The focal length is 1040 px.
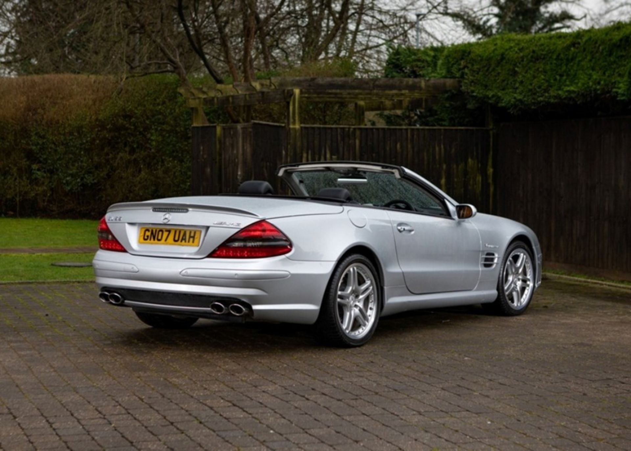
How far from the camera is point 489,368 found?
7199 millimetres

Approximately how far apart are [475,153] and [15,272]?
22.5 ft

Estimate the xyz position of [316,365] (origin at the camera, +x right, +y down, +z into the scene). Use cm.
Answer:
(1, 98, 729)

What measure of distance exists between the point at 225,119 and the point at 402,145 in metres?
6.74

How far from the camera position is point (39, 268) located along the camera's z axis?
13.8 meters

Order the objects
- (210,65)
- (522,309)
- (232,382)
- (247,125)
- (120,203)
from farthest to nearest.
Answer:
(210,65), (247,125), (522,309), (120,203), (232,382)

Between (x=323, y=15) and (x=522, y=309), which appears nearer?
(x=522, y=309)

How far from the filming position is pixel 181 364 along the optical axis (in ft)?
23.8

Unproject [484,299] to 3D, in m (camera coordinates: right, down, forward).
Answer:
(1.57, 0.69, 9.63)

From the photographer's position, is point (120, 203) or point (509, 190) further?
point (509, 190)

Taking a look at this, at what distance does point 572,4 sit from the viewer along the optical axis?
44.8 m

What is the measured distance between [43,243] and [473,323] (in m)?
10.5

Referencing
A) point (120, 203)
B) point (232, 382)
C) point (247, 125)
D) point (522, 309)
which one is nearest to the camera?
point (232, 382)

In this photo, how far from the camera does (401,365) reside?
728cm

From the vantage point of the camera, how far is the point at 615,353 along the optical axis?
313 inches

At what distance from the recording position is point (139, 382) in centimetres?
659

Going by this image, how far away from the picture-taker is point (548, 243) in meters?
14.5

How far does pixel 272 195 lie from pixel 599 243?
6.31 meters

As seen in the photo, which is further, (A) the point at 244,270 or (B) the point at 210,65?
(B) the point at 210,65

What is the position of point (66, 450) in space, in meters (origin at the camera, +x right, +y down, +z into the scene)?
(-1.21, 1.09, 5.02)

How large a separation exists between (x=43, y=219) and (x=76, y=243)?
610 cm

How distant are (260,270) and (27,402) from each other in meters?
1.96

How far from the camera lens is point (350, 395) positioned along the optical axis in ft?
20.6
